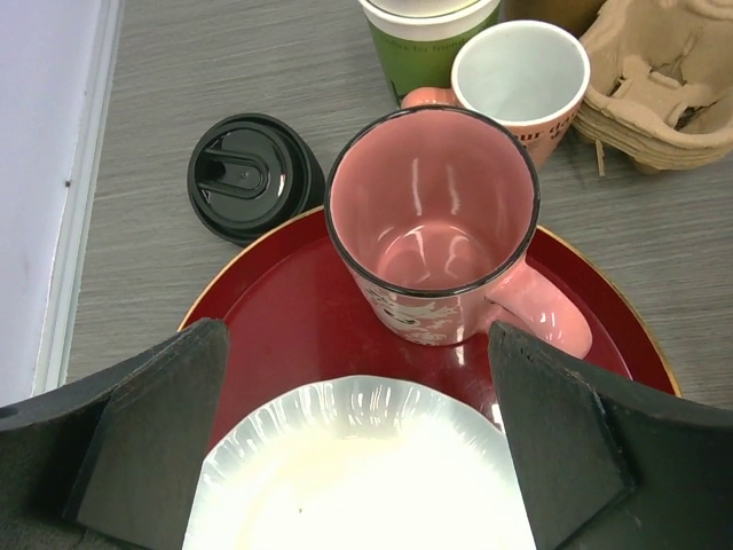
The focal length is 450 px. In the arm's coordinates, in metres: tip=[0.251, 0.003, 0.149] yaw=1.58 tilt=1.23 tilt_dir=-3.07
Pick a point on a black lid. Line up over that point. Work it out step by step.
Black lid: pixel (255, 174)
Going straight down, the gripper lands at: (397, 380)
Offset right in the picture ≈ -0.084 m
Offset up in the picture ≈ 0.128 m
Picture right, in the arm's axes = (cos(yaw), sin(yaw)) = (cos(1.58), sin(1.58)) = (-0.009, 1.000)
Picture up, in the arm's axes = (-sin(yaw), cos(yaw)) = (-1.000, -0.009)
Move = offset right × picture right + offset up × picture up = -0.084 × (-0.009, 1.000) + 0.128 × (-1.000, -0.009) = (-0.127, -0.085) m
Goal = tip + move = (0.251, 0.003) + (-0.127, -0.085) = (0.124, -0.082) m
Length of the move = √((-0.127)² + (-0.085)²) = 0.153 m
Lined up before the move (within 0.02 m)? 0.153 ≥ 0.02, so no
